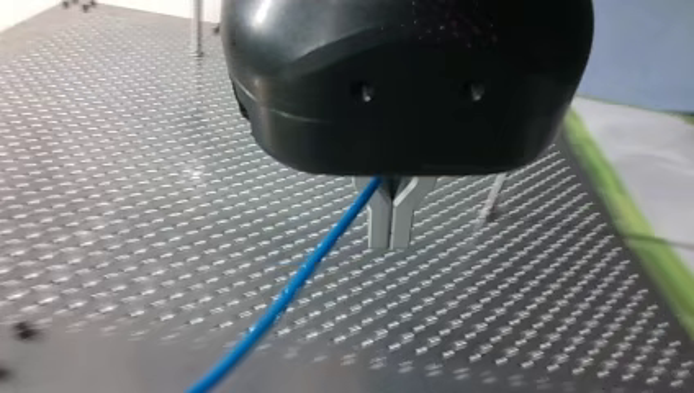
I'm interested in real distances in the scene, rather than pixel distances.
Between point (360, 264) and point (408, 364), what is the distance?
0.333 ft

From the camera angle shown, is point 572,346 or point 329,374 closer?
point 329,374

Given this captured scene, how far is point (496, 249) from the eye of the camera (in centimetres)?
47.0

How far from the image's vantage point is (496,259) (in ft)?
1.506

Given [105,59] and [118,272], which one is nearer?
[118,272]

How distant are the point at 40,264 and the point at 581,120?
29.86 inches

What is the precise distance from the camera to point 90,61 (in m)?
0.646

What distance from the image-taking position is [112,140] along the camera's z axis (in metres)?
0.506

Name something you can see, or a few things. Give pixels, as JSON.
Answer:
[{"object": "blue cable", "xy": [285, 295]}]

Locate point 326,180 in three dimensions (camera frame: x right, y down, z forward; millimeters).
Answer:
(-27, -32, 514)

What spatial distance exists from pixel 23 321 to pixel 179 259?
108 mm

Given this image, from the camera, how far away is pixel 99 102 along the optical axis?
0.562 m

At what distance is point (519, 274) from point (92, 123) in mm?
455

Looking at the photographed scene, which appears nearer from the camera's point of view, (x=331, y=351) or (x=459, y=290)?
(x=331, y=351)

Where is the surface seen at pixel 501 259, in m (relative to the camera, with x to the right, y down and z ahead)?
(0.138, 0.044, 0.461)

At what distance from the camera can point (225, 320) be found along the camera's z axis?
34.6 cm

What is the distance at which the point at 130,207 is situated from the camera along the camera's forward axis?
0.426m

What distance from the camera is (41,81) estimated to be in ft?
1.904
